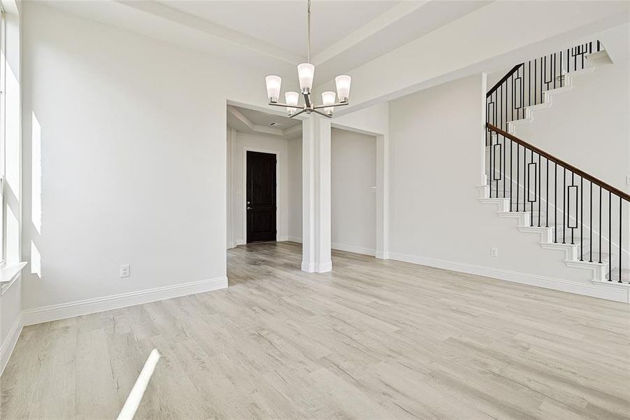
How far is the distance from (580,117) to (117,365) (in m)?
6.21

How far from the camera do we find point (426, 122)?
540 centimetres

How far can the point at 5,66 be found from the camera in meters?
2.51

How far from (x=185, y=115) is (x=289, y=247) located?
439cm

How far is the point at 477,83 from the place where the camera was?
15.3ft

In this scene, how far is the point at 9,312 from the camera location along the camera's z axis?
7.45 feet

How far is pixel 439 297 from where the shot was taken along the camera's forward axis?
139 inches

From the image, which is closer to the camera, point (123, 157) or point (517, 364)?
point (517, 364)

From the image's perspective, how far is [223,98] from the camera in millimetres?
3850

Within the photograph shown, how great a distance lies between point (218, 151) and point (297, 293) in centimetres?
201

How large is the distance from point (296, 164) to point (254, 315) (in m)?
5.88

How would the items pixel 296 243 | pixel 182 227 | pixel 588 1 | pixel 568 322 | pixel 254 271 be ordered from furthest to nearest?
pixel 296 243, pixel 254 271, pixel 182 227, pixel 568 322, pixel 588 1

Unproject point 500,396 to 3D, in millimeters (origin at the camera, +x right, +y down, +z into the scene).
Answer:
(1054, 1056, 1733)

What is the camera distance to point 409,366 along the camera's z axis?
2.05 m

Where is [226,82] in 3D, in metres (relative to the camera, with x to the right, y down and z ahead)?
(-1.11, -1.61, 3.87)

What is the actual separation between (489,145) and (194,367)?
5.30m

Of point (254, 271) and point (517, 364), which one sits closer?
point (517, 364)

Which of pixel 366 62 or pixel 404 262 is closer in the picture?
pixel 366 62

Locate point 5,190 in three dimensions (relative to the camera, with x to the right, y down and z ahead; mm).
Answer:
(-2548, -164, 2521)

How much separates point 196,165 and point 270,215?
4.78 meters

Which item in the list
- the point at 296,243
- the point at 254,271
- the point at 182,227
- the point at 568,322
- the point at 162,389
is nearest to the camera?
the point at 162,389

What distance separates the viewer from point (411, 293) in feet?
12.1

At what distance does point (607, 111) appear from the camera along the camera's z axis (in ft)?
13.9
